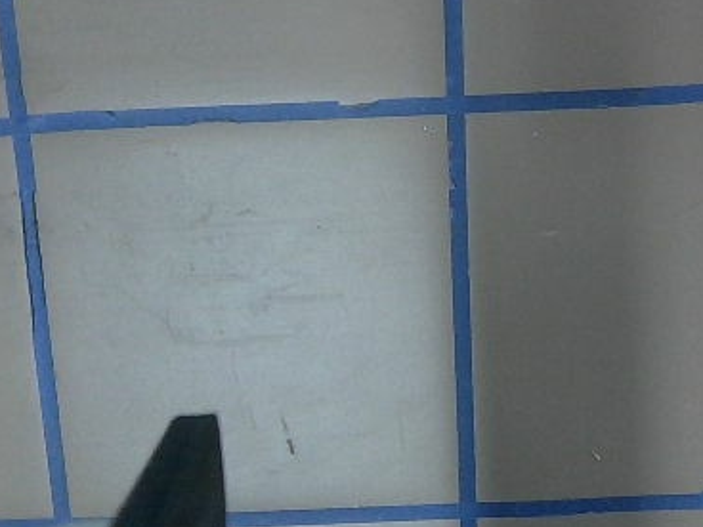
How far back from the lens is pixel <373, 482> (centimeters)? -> About 54.2 cm.
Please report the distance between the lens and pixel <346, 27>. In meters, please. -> About 0.486 m.
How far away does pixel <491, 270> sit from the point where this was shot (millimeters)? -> About 508 mm.
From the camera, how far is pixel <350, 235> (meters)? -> About 0.511 m.
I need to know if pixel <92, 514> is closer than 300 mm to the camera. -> Nope.
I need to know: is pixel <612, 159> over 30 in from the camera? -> Nope.
